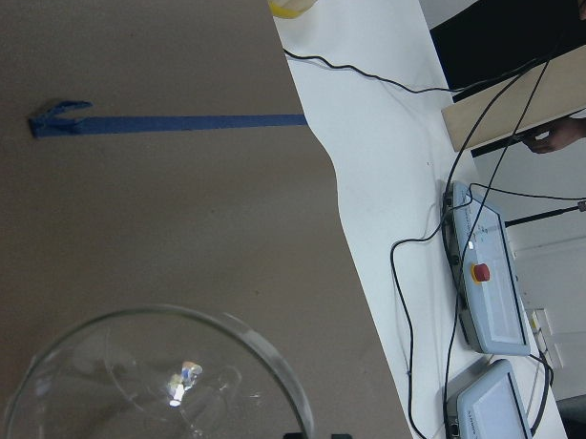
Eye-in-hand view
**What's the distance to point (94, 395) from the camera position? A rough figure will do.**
0.20 m

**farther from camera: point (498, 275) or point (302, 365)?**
point (498, 275)

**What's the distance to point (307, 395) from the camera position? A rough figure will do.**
0.30 m

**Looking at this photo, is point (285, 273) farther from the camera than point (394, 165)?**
no

